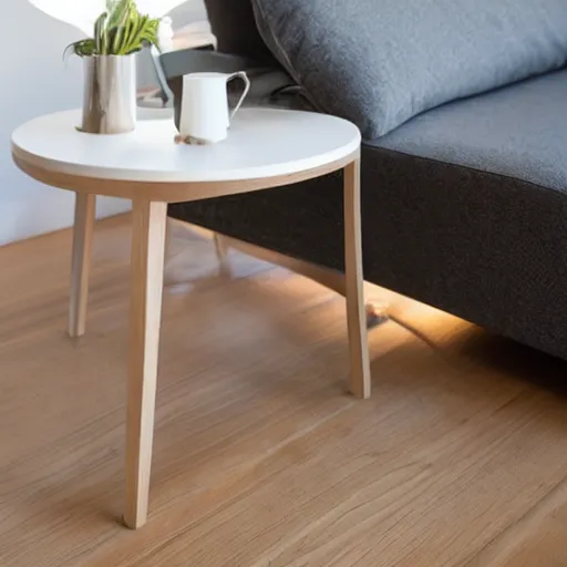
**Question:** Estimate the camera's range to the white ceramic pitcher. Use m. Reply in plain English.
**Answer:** Somewhere near 1.78 m.

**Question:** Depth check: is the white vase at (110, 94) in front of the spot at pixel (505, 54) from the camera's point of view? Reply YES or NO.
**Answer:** YES

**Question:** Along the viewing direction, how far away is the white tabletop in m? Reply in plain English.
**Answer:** The depth is 1.68 m.

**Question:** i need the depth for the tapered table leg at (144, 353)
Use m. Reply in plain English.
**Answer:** Estimated at 1.67 m.

